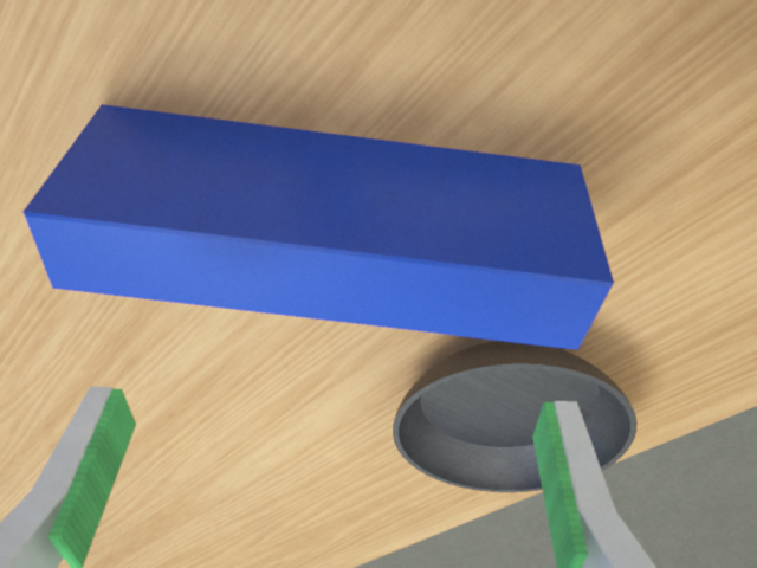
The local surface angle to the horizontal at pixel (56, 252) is 0°.
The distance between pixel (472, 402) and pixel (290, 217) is 15.5 centimetres.
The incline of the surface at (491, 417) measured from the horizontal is 0°.
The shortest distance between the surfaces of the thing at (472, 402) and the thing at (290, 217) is 4.6 centimetres.
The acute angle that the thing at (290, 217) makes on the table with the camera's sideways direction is 6°.
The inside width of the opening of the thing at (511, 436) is 9.8 centimetres.
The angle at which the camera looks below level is 45°.
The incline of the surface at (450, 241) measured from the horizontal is 90°.
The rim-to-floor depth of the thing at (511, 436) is 1.8 centimetres.
